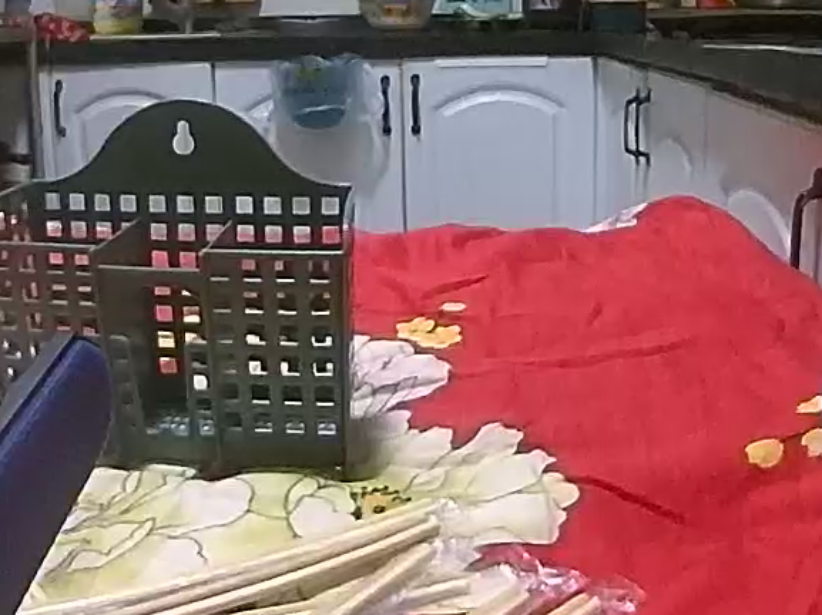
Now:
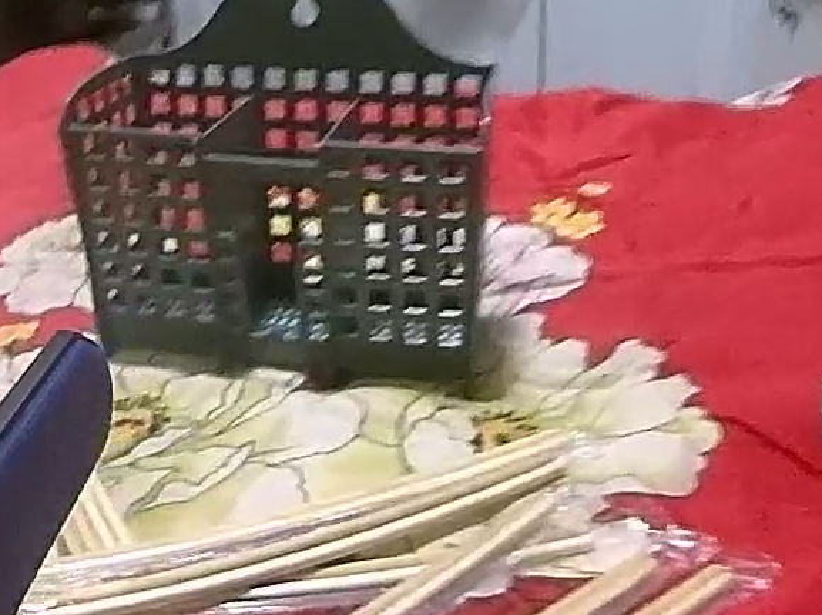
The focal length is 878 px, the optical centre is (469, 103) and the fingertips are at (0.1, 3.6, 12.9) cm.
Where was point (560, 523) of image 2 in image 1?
[437, 570]
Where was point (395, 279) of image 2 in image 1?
[274, 375]
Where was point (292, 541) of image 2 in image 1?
[198, 591]
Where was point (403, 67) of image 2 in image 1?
[274, 191]
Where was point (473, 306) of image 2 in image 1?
[346, 402]
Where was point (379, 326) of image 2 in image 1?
[262, 419]
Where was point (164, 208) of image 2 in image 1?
[63, 316]
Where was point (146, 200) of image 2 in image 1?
[46, 308]
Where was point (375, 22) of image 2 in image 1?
[248, 149]
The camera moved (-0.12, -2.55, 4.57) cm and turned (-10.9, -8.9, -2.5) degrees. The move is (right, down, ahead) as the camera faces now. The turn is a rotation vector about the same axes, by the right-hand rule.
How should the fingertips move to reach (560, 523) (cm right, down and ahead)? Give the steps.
In image 1: (437, 570)
Lens distortion: too large to triangulate
Depth ≈ 26.6 cm
Right of the camera ≈ 3.0 cm
Down from the camera ≈ 13.9 cm
From the fingertips = (right, down, depth) − fingertips = (3.0, 13.9, 26.6) − (0.1, 3.6, 12.9) = (2.9, 10.3, 13.7) cm
Is that point where the fingertips would close? no
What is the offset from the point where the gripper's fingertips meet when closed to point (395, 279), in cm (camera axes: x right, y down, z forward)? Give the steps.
In image 1: (274, 375)
Lens distortion: too large to triangulate
Depth ≈ 34.0 cm
Right of the camera = (x − centre x) × depth ÷ focal length = (395 − 469) × 34.0 ÷ 878 = -2.9 cm
Down from the camera = (y − centre y) × depth ÷ focal length = (279 − 103) × 34.0 ÷ 878 = 6.8 cm
From the fingertips = (right, down, depth) − fingertips = (-2.9, 6.8, 34.0) − (0.1, 3.6, 12.9) = (-3.0, 3.2, 21.1) cm
Is that point where the fingertips would close? no
